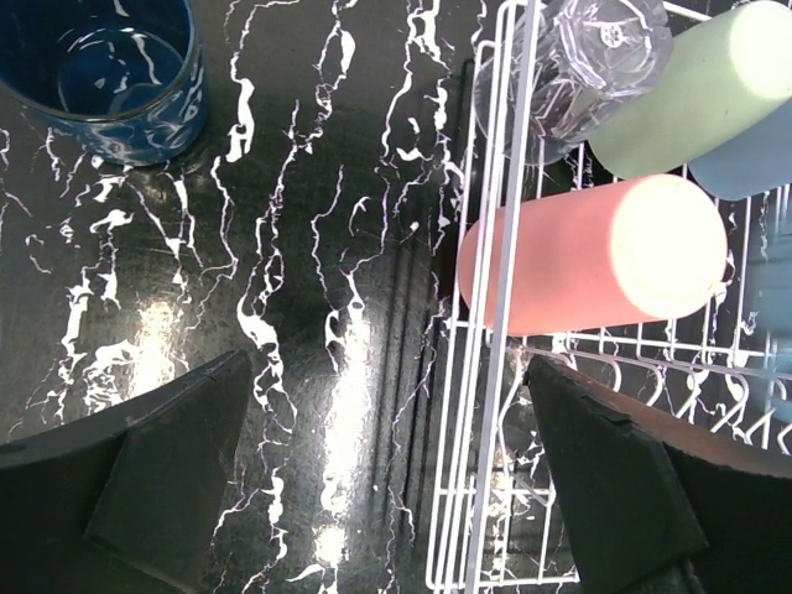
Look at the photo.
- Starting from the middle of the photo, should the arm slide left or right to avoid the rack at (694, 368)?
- Left
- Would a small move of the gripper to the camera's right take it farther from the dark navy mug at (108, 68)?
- Yes
